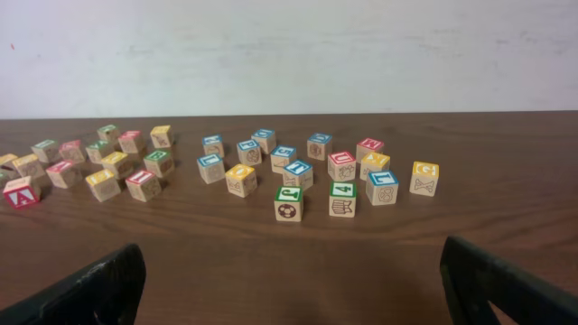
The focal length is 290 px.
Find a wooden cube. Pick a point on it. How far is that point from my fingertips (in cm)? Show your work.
Where the fingertips would meet: pixel (285, 268), depth ≈ 9.5 cm
Wooden cube: pixel (290, 193), depth ≈ 34.7 cm
Ahead = object depth - fingertip depth = 34.7 - 9.5 = 25.2 cm
Right of the fingertips ≈ 0.5 cm
Down from the fingertips ≈ 0.3 cm
Distance = √(ahead² + right² + down²) = √(25.2² + 0.5² + 0.3²) = 25.2 cm
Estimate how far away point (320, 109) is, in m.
0.608
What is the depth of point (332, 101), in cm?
59.7
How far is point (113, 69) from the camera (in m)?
0.621
